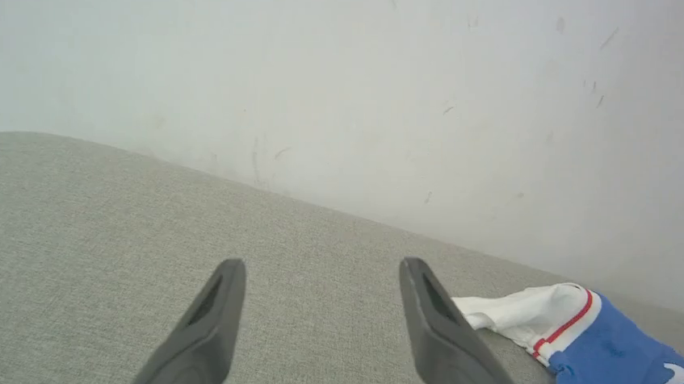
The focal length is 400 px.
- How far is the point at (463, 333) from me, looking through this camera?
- 7.6 cm
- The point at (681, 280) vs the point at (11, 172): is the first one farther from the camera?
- yes
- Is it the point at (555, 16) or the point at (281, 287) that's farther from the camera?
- the point at (555, 16)
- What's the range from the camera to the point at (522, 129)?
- 54.4 cm
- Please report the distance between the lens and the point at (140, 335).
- 23.7 cm
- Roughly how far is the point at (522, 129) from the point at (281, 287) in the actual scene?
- 40.5 cm
